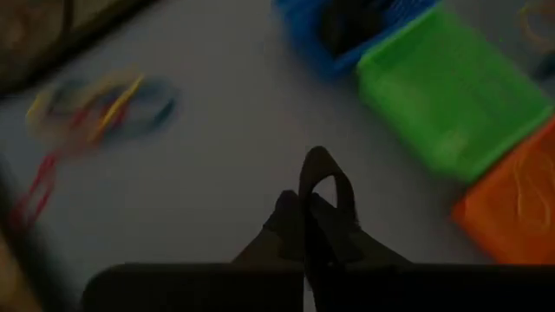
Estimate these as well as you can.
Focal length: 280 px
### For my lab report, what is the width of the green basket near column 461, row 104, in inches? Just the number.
6.0

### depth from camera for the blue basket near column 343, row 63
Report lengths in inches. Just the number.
11.3

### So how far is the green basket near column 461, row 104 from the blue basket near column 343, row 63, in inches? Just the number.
6.0

